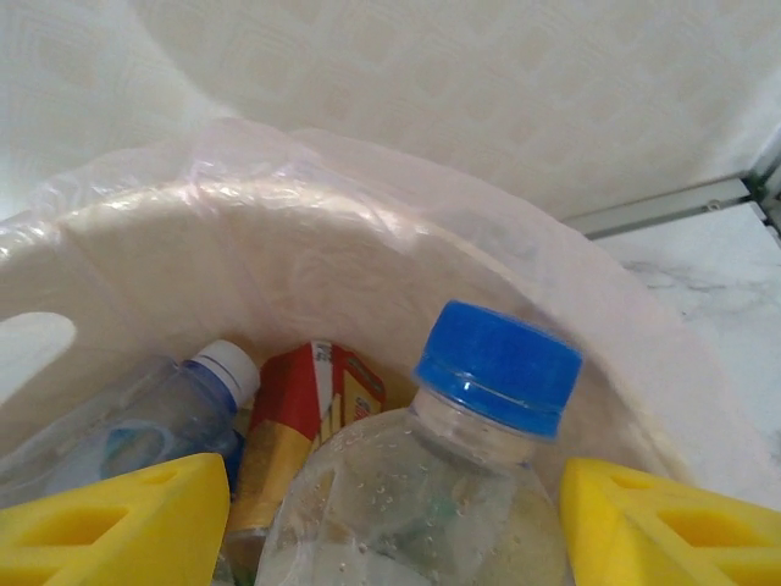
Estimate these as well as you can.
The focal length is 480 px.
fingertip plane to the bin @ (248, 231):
0.084 m
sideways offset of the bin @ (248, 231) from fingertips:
0.049 m to the left
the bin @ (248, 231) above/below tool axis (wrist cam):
0.025 m up
